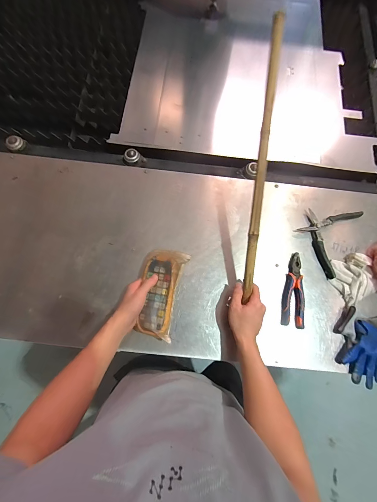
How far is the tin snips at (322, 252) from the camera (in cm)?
68.7
